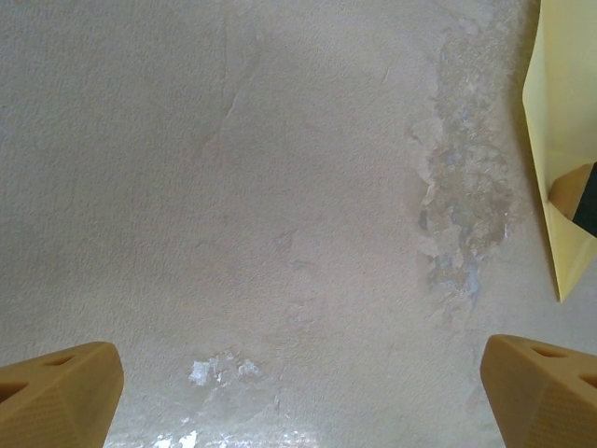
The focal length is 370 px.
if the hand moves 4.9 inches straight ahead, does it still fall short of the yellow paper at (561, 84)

yes

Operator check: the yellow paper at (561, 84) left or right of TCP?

right

